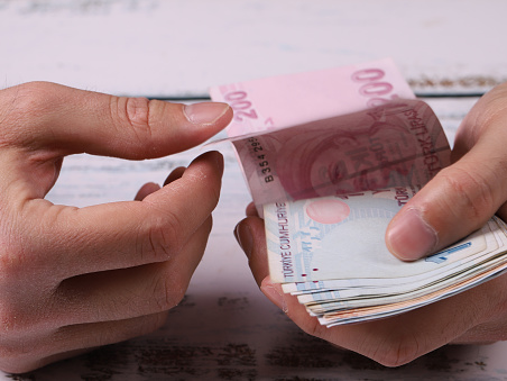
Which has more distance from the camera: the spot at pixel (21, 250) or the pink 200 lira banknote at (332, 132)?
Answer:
pink 200 lira banknote at (332, 132)
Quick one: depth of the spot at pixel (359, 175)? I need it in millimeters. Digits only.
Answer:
311
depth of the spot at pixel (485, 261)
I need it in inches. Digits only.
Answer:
9.7
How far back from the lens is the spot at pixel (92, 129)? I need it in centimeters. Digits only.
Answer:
25.9
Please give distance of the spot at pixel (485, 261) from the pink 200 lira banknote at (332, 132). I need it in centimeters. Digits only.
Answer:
8.6
